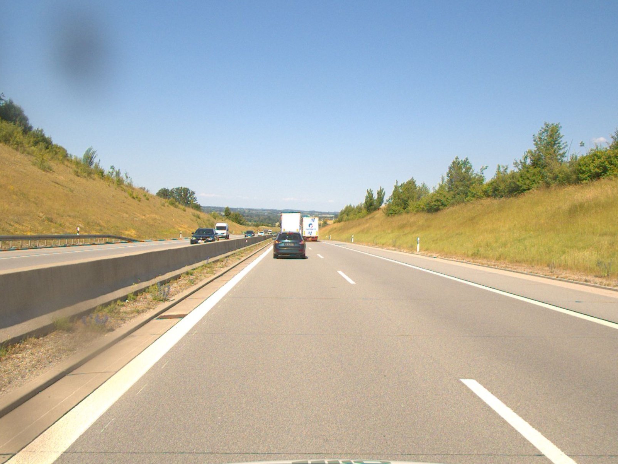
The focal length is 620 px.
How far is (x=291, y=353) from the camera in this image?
7884mm

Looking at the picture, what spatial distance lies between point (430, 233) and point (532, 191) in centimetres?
1283

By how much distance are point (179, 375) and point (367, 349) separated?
260 centimetres

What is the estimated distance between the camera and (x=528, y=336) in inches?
369

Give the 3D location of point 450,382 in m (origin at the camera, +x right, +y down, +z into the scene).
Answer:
(1.45, 1.47, 6.39)

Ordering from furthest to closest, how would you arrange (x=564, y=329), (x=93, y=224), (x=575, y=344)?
(x=93, y=224), (x=564, y=329), (x=575, y=344)

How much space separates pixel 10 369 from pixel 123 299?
5.61m

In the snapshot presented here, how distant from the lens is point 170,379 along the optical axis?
650 centimetres

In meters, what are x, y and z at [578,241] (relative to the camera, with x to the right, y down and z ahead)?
(12.04, 0.40, 27.89)

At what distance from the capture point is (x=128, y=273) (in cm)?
1328

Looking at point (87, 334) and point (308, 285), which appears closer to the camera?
point (87, 334)

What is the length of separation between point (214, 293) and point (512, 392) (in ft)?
32.5

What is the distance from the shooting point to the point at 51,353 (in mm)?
7520

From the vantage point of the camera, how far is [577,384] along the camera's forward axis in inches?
252

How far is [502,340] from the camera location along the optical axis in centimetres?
892

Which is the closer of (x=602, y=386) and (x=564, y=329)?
(x=602, y=386)

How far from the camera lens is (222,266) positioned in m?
24.9

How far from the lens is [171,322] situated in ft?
34.7

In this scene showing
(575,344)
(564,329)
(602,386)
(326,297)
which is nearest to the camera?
(602,386)

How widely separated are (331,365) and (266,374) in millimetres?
925

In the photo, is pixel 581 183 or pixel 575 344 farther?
pixel 581 183

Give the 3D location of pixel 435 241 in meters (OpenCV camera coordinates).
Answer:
(10.32, 0.77, 51.01)

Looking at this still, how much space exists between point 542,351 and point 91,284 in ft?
24.1
